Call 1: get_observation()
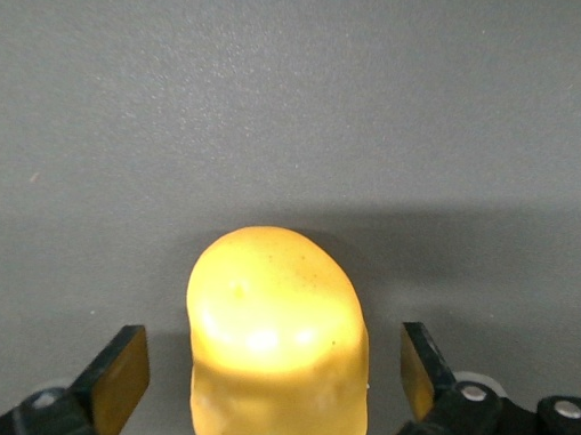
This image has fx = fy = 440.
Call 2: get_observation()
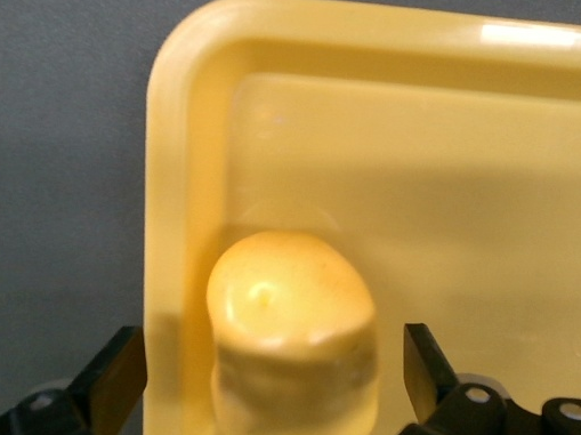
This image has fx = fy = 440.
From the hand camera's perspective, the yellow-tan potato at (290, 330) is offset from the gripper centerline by 1.6 cm up.
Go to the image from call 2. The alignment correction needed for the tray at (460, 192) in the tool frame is 7.8 cm right and 5.7 cm up.
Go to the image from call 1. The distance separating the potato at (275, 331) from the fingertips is 3.1 cm.
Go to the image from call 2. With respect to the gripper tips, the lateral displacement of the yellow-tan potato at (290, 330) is 0.6 cm right.
